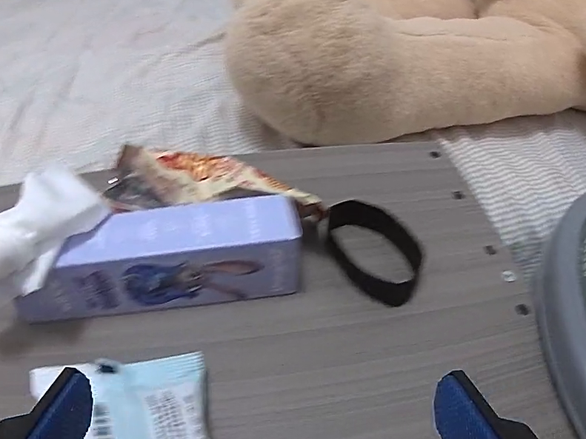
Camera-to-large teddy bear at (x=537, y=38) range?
19.6 inches.
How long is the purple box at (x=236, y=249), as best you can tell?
4.7 inches.
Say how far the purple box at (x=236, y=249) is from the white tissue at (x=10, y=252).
4.1 inches.
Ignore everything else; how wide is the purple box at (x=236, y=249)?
2.0 inches.
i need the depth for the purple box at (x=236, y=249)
8.2 inches.
